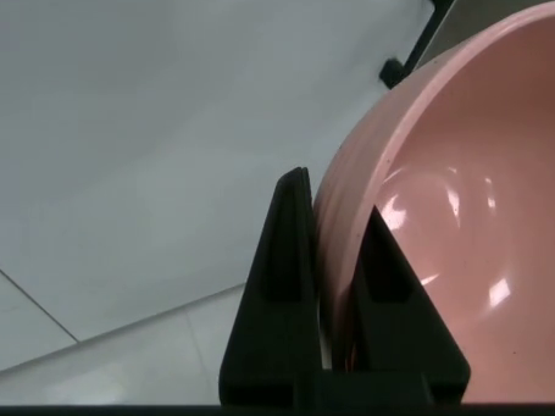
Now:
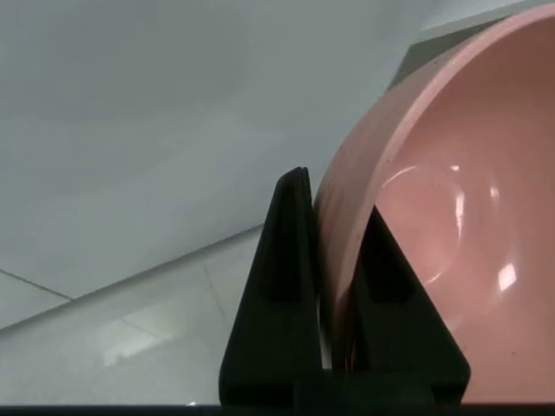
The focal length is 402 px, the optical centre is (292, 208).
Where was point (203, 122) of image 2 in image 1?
[213, 215]
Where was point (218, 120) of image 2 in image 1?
[223, 213]
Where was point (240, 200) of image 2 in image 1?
[225, 265]
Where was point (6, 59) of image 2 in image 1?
[121, 188]
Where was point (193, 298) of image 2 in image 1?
[173, 345]
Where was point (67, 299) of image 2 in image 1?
[74, 340]
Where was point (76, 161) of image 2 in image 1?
[130, 239]
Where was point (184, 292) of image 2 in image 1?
[166, 340]
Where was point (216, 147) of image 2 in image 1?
[217, 229]
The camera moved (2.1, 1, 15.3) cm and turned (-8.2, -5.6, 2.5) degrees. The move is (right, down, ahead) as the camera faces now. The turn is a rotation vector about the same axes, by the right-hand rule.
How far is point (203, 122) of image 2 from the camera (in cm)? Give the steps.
Same point in image 1: (213, 215)
Lens distortion: small
With the camera's turn undone = (213, 215) rotated by (8.2, 5.6, -2.5) degrees = (252, 160)
Shift in x = 252 - 203 = 49 px
Pixels from centre = 252 - 292 = -40 px
Depth = (focal length * move right - pixels from centre * move ahead) / shift = (402 * 2.1 - (-40) * 15.3) / 49 = (844.2 - (-612)) / 49 = 1456.2 / 49 = 29.7 cm
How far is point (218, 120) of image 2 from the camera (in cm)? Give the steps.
Same point in image 1: (223, 213)
Lens distortion: small
With the camera's turn undone = (223, 213) rotated by (8.2, 5.6, -2.5) degrees = (262, 158)
Shift in x = 262 - 218 = 44 px
Pixels from centre = 262 - 292 = -30 px
Depth = (focal length * move right - pixels from centre * move ahead) / shift = (402 * 2.1 - (-30) * 15.3) / 44 = (844.2 - (-459)) / 44 = 1303.2 / 44 = 29.6 cm
